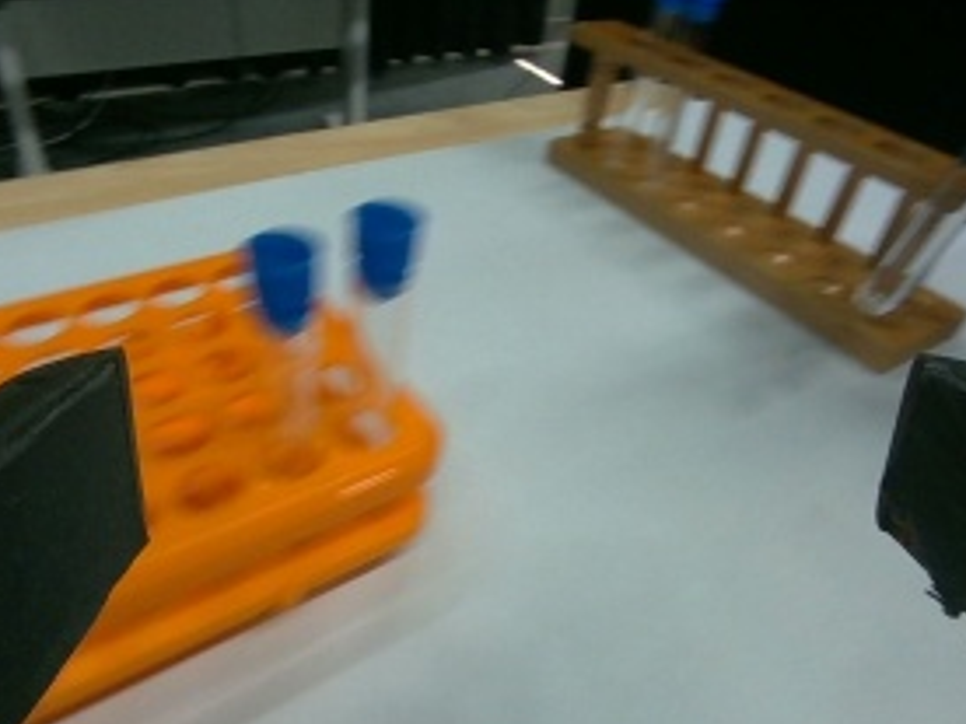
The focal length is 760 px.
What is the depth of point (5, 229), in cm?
40.6
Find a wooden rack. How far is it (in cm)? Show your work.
Location: (785, 253)
Edge pixels: (727, 274), (801, 96)
Apparent size = √((801 - 727)² + (274 - 96)²) = 193 px
True size ≈ 9.0 cm
Distance from the camera = focal length × true size / apparent size = 760 × 9.0 / 193 = 35.4 cm
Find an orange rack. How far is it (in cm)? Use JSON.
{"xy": [264, 533], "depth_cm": 19.0}
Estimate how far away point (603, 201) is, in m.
0.449
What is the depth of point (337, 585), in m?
0.229
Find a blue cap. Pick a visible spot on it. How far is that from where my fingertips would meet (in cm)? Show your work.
Where the fingertips would meet: pixel (507, 395), depth ≈ 11.2 cm
Blue cap: pixel (281, 250), depth ≈ 15.8 cm
Ahead = object depth - fingertip depth = 15.8 - 11.2 = 4.6 cm
Right of the fingertips ≈ -4.3 cm
Down from the fingertips ≈ -2.8 cm
Distance = √(ahead² + right² + down²) = √(4.6² + (-4.3)² + (-2.8)²) = 6.9 cm
